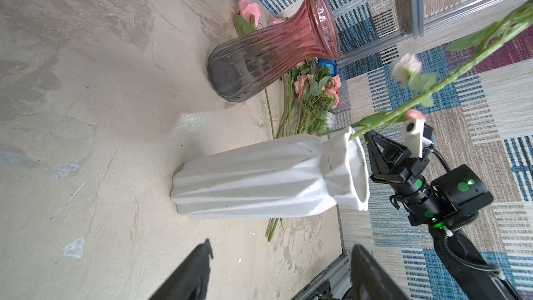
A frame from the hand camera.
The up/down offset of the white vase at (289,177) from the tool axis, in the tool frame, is 1 inch down.
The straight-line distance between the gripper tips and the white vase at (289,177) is 4 inches.
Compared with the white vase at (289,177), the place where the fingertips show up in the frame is lower.
